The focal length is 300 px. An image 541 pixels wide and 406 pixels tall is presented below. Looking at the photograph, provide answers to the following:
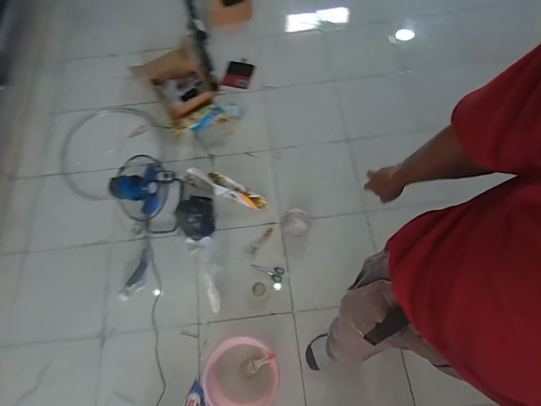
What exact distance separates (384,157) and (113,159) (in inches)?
57.43

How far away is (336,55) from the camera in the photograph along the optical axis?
181.1 cm

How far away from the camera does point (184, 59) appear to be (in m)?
1.728

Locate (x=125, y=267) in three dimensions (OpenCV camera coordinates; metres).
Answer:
(-0.647, 0.290, 1.344)

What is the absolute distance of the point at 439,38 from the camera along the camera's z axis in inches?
57.50

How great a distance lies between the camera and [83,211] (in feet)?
5.184

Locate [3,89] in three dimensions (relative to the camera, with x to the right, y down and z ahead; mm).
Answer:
(-1423, -606, 1600)

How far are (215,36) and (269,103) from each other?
546mm

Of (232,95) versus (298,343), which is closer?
(298,343)

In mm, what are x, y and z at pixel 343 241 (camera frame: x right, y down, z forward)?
(336, 176, 1376)

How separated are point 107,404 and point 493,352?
4.482 ft

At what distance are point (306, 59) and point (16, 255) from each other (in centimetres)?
183.3

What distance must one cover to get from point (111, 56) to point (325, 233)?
1558mm

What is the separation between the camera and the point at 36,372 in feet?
3.957

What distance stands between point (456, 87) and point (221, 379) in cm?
176.8

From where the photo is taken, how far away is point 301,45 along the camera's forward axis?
5.992ft

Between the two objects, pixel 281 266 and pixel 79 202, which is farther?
pixel 79 202

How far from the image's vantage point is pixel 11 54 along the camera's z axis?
1647 millimetres

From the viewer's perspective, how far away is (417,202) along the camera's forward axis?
1.332 m

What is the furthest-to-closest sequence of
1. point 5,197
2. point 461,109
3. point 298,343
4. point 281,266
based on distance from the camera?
point 5,197 → point 281,266 → point 298,343 → point 461,109

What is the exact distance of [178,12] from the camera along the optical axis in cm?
202.5

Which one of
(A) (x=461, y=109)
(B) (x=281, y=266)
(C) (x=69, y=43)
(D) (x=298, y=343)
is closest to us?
(A) (x=461, y=109)

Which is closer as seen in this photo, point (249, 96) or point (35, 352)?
point (35, 352)
